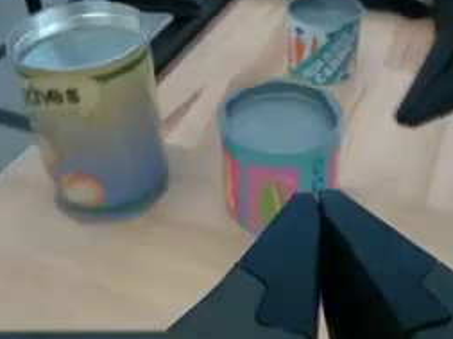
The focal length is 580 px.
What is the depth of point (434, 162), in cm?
42.0
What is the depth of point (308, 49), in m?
0.485
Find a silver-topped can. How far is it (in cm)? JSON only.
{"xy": [77, 45], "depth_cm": 26.9}
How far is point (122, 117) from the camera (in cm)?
27.9
